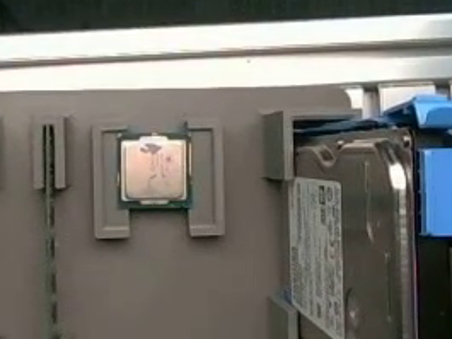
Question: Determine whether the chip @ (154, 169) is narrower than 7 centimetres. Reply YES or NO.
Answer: YES

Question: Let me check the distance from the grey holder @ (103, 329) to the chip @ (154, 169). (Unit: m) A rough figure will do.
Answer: 0.09 metres

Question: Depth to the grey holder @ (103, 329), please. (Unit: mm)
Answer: 343 millimetres

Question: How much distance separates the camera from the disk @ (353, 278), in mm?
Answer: 241 millimetres

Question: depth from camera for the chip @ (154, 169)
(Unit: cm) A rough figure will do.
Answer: 34 centimetres

